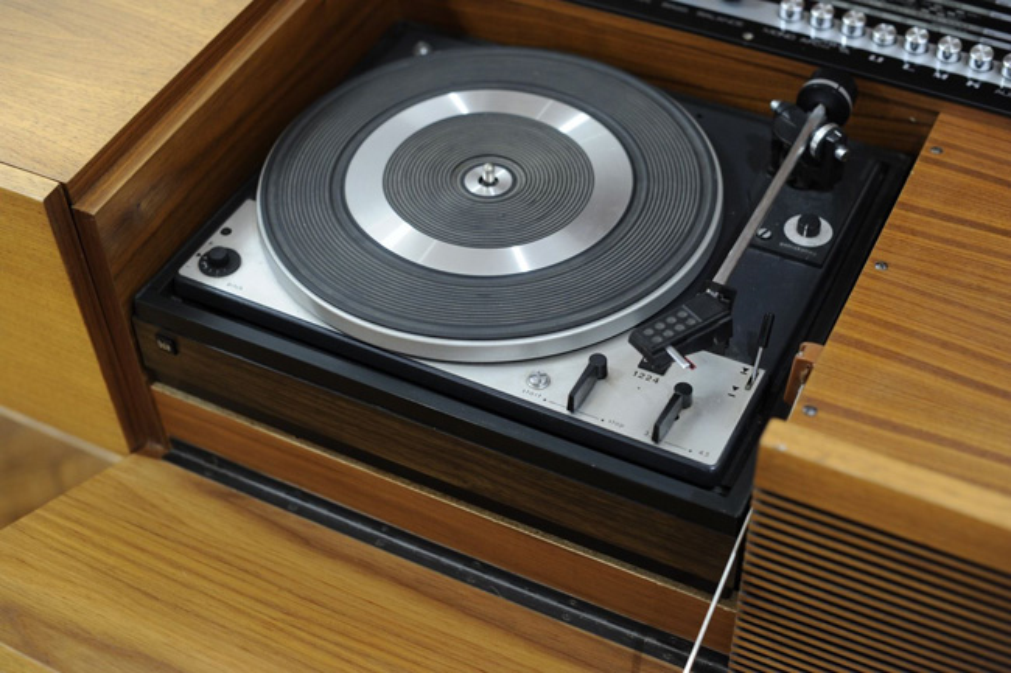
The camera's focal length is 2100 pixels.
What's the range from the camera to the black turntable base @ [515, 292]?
1.147 m.
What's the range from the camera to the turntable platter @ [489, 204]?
1.199 m.
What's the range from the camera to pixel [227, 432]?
1.230 m.
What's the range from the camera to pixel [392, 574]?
1.179 m.
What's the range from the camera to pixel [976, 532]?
0.945 m.
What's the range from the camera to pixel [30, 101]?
1.180 m.
